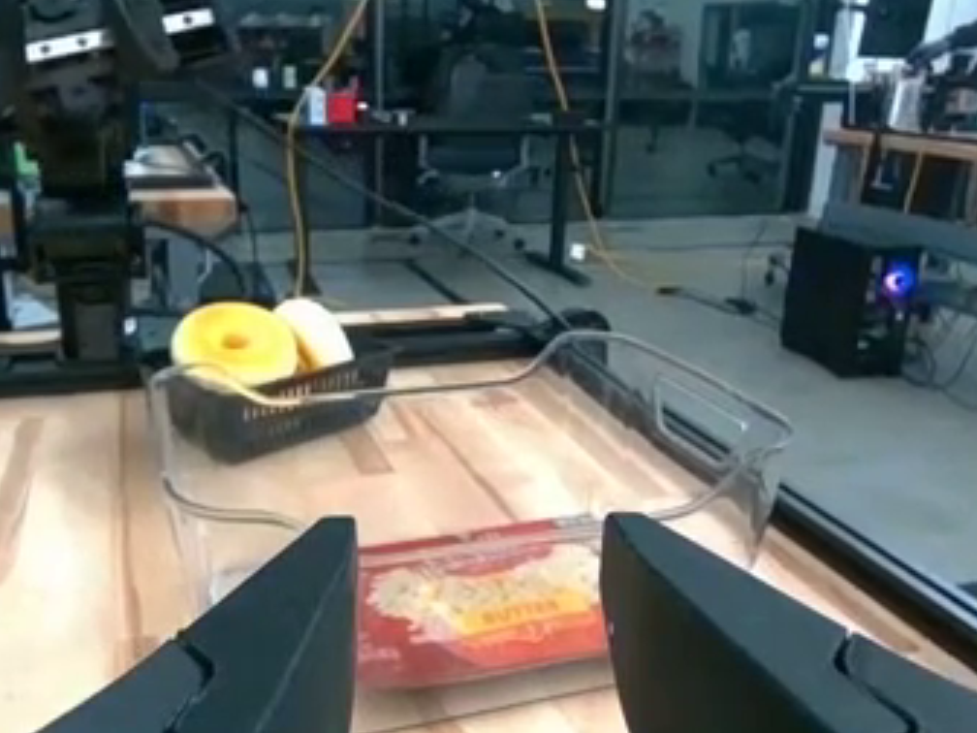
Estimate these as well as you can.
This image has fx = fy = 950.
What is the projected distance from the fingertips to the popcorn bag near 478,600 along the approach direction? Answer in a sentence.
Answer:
Ignoring sideways offset, the popcorn bag near 478,600 is ahead of the fingertips along the gripper's axis by 25.9 centimetres.
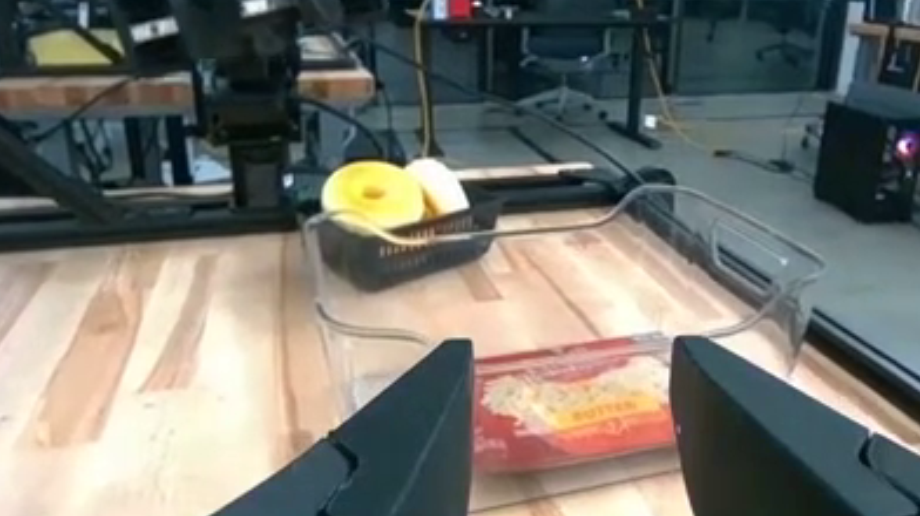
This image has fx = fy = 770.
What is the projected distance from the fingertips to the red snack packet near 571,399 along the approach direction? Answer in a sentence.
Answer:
Ignoring sideways offset, the red snack packet near 571,399 is ahead of the fingertips along the gripper's axis by 26.3 centimetres.
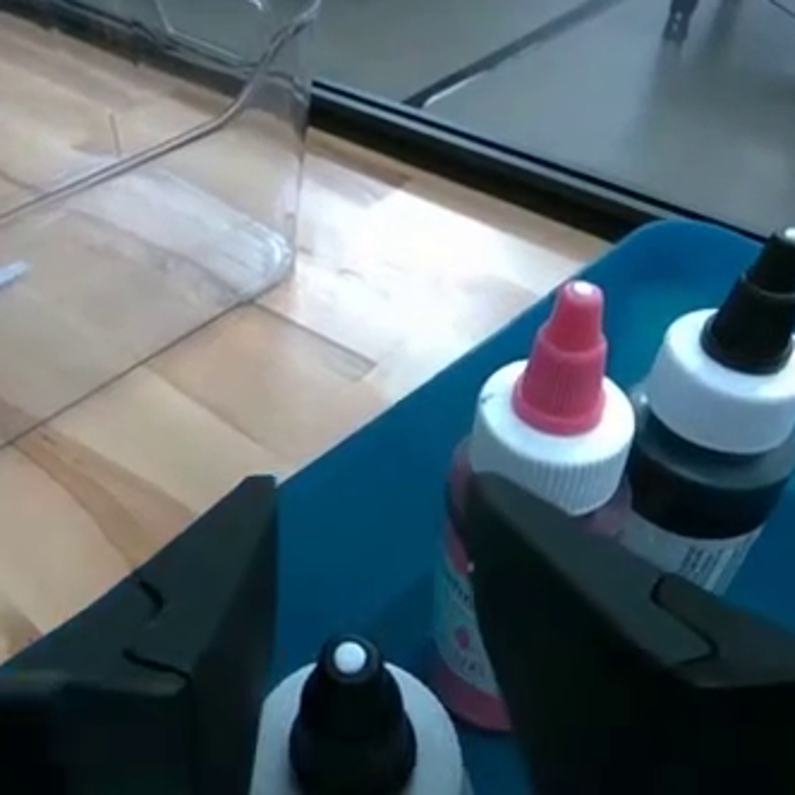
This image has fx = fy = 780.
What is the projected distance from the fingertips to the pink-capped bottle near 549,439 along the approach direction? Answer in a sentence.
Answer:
Ignoring sideways offset, the pink-capped bottle near 549,439 is ahead of the fingertips along the gripper's axis by 2.2 centimetres.
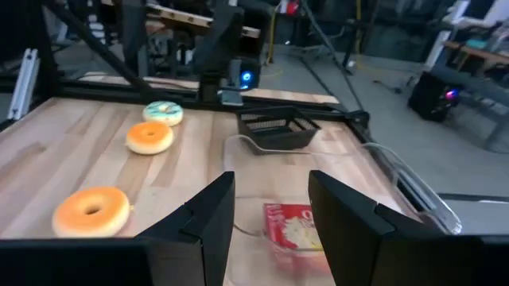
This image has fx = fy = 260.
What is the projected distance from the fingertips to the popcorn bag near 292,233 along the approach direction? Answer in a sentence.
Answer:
Ignoring sideways offset, the popcorn bag near 292,233 is ahead of the fingertips along the gripper's axis by 17.3 centimetres.
